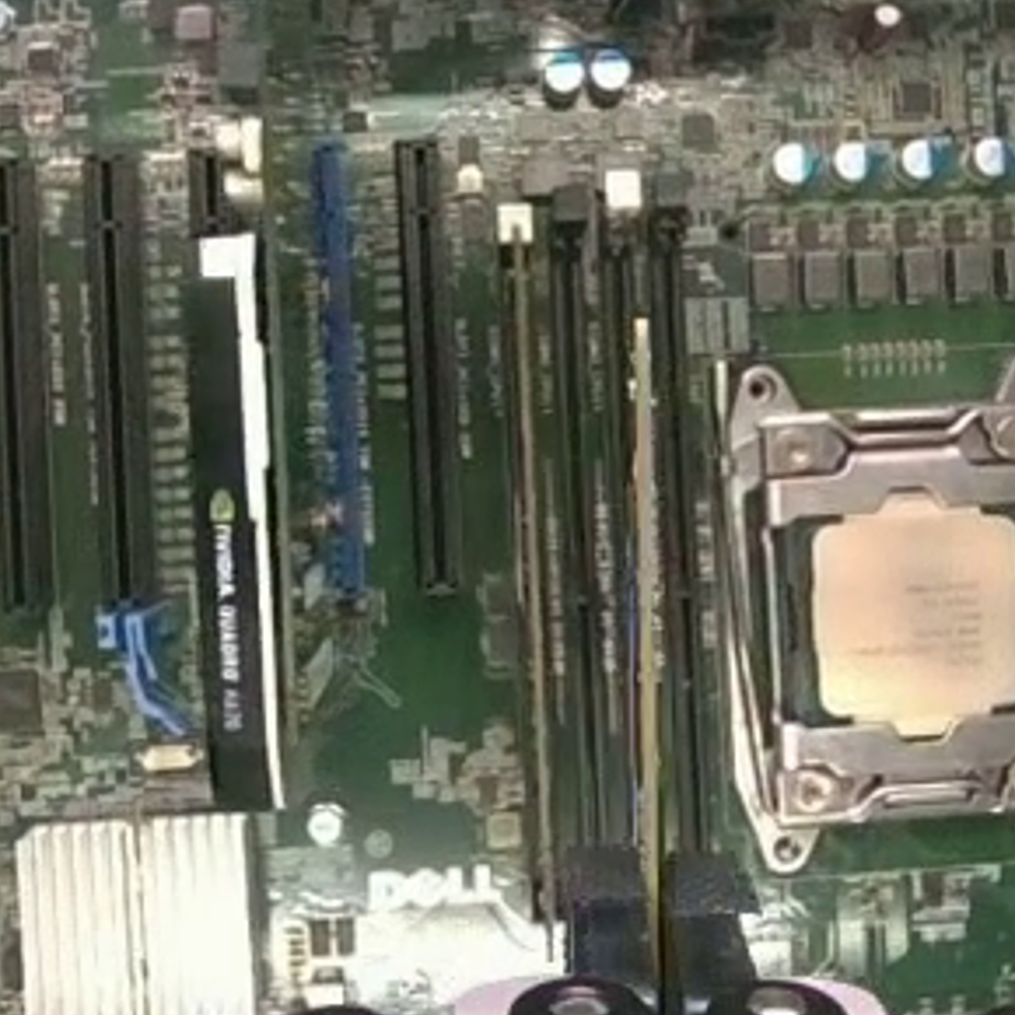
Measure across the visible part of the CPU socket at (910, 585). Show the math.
True span: about 8.3 cm
Opposite edges: (898, 411), (927, 816)
Apparent span = sqrt((927 - 898)^2 + (816 - 411)^2) = 406 px
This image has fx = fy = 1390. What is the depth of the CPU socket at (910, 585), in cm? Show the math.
Depth = focal length * true span / apparent span = 1390 * 8.3 / 406 = 28.4 cm
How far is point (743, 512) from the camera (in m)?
0.283
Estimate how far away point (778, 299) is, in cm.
28.0
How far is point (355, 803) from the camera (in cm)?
28.0
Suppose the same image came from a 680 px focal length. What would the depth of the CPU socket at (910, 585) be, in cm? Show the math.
Depth = focal length * true span / apparent span = 680 * 8.3 / 406 = 13.9 cm
